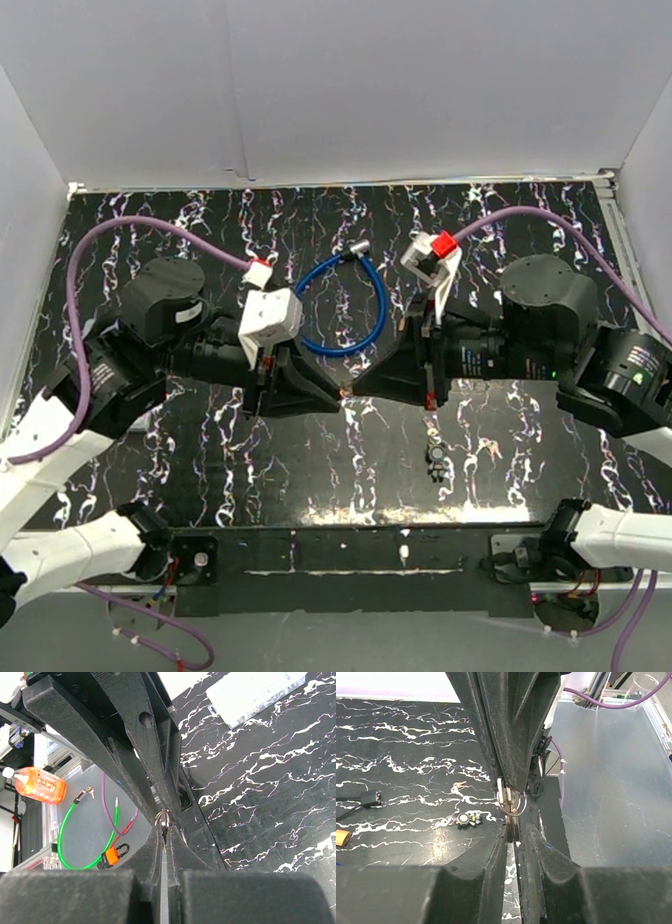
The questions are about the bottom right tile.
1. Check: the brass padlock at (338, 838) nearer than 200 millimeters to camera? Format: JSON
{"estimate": false}
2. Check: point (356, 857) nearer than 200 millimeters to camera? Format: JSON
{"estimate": false}
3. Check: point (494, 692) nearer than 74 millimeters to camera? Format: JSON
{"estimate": false}
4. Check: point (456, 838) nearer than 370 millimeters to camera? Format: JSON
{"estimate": false}
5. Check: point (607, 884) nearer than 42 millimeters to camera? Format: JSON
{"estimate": true}
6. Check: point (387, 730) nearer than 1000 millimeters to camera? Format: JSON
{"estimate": true}
